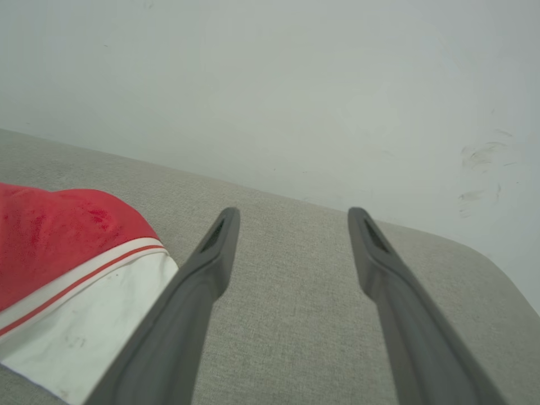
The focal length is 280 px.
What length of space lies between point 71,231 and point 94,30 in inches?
22.91

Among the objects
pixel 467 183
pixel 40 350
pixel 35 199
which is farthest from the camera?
pixel 467 183

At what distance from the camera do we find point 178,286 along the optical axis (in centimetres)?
7.9

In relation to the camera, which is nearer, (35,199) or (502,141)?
(35,199)

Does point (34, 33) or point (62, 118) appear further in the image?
point (62, 118)

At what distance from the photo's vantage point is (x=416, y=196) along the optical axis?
599 mm

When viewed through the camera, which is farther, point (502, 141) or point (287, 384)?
point (502, 141)

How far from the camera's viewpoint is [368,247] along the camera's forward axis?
0.082 meters

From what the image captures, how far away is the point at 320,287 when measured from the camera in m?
0.285

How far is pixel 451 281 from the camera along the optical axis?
0.336 m

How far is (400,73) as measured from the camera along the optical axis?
0.500 meters

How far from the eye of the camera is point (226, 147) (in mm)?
652

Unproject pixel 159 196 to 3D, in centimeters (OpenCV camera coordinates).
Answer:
(-15.2, -0.9, 38.8)

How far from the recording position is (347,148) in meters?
0.588

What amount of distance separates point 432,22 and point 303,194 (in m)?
0.422

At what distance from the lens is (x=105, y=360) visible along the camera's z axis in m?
0.199

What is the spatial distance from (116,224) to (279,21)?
1.555ft

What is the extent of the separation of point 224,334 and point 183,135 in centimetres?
54.0

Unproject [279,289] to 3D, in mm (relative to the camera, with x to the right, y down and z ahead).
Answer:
(9, 88, 274)

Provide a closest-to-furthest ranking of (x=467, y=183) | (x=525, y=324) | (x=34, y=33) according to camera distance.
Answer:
(x=525, y=324), (x=467, y=183), (x=34, y=33)

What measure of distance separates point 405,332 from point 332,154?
570 millimetres

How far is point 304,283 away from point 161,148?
555 millimetres

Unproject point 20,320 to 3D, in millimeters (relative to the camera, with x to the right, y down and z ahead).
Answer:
(-170, 81, 191)
